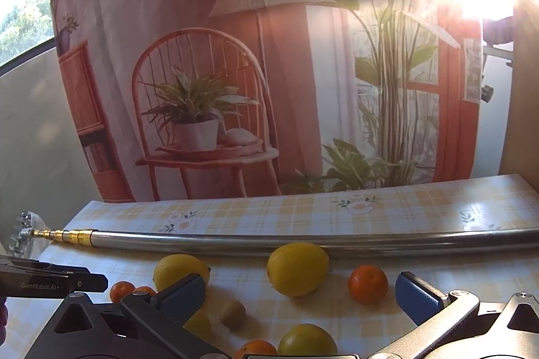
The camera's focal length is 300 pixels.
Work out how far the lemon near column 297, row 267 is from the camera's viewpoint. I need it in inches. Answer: 10.8 in
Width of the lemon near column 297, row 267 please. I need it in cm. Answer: 6.0 cm
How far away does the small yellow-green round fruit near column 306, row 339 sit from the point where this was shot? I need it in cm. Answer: 20.8 cm
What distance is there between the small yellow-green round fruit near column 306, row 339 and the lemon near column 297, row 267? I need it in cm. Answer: 8.0 cm
